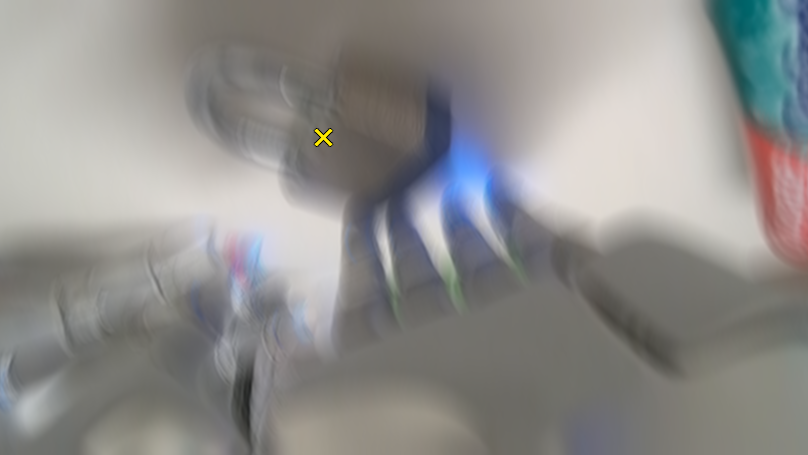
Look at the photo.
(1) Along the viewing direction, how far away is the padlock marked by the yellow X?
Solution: 12.0 centimeters.
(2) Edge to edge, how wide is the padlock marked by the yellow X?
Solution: 4.0 centimeters.
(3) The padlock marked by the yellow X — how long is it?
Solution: 7.1 centimeters.
